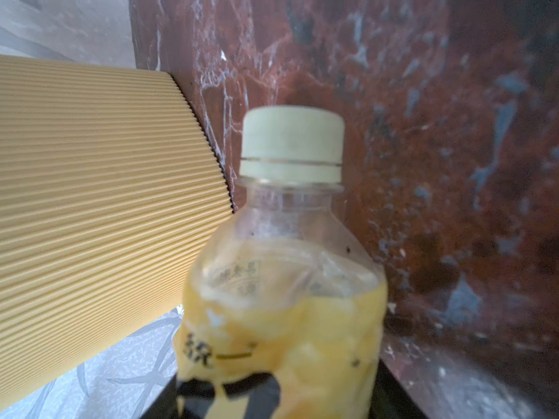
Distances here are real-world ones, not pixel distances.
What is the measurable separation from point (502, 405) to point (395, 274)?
0.146 ft

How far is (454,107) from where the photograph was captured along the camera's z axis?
0.06m

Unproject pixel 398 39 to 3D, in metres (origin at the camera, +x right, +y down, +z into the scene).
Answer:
(0.035, -0.046, 0.069)

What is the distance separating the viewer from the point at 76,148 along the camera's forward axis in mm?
146

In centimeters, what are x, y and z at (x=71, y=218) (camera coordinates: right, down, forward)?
(-11.8, 0.5, 13.3)

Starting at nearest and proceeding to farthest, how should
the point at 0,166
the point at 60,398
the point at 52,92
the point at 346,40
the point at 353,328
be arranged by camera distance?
the point at 353,328 < the point at 346,40 < the point at 0,166 < the point at 52,92 < the point at 60,398

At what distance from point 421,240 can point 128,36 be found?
41.4 centimetres

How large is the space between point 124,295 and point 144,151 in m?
0.10

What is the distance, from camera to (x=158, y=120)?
185mm

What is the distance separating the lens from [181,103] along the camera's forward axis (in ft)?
0.68

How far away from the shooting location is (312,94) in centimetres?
9.9

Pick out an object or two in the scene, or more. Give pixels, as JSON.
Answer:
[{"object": "yellow-labelled bottle", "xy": [280, 301]}]

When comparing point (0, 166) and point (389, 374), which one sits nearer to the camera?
point (389, 374)

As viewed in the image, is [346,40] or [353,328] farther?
[346,40]

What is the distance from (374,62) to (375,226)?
5.3 cm

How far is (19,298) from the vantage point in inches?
4.84

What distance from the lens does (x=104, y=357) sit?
0.69 m

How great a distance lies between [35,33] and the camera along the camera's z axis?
11.15 inches
